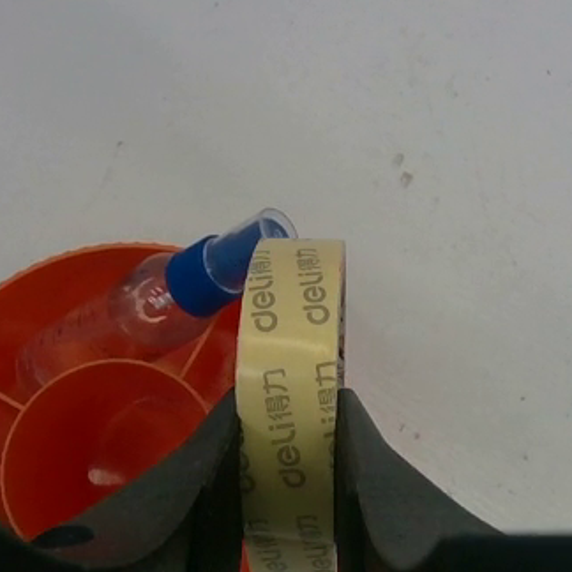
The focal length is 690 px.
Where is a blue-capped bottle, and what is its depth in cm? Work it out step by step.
Position in the image: (165, 304)
Endpoints: (138, 267), (177, 346)
Size in pixels = sqrt((177 - 138)**2 + (346 - 267)**2) = 88 px
Actual size ~ 2.9 cm
Depth = focal length * actual size / size in pixels = 690 * 2.9 / 88 = 22.7 cm
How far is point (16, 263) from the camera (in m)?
0.33
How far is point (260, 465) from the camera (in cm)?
13.2
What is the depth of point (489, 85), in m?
0.37
